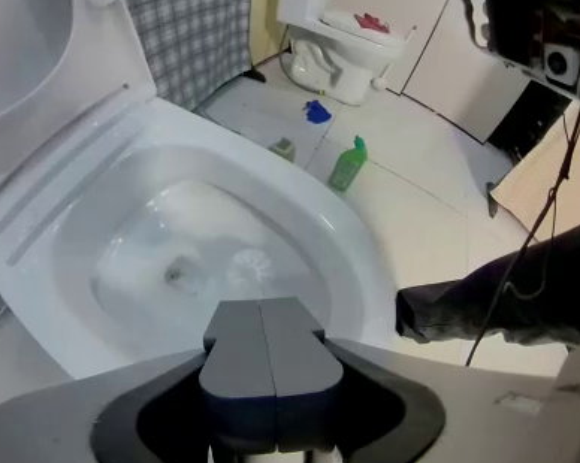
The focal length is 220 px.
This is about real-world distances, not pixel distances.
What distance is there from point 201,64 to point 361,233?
2.954 feet

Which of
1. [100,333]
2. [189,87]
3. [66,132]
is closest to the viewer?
[100,333]

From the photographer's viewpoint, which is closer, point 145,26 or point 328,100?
point 145,26

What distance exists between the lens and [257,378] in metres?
0.069

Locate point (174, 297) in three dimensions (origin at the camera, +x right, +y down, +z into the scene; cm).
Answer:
(-21.7, 12.9, 38.3)

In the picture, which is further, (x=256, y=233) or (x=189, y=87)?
(x=189, y=87)

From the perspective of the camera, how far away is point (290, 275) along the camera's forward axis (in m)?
0.377

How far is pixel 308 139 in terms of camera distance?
3.113ft

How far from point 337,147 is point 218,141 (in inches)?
30.90

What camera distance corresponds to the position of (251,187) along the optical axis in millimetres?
293

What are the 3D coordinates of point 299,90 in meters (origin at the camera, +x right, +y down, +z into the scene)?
(0.071, -0.777, 1.122)

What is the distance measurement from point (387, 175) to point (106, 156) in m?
0.997

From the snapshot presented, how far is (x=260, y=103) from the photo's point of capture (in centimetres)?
100.0

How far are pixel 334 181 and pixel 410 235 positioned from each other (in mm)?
359

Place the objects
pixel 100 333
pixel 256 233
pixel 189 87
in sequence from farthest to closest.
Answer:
1. pixel 189 87
2. pixel 256 233
3. pixel 100 333

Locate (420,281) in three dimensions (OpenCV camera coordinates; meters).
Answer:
(0.467, 0.178, 0.756)

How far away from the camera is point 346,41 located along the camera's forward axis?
84.9 cm

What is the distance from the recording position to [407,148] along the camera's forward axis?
108.8cm

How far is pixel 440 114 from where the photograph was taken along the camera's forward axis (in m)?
1.400

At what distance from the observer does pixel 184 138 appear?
0.282 meters

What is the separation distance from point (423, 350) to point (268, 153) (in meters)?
0.729

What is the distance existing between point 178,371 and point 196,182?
32.2 centimetres

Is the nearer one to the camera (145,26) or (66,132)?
(66,132)
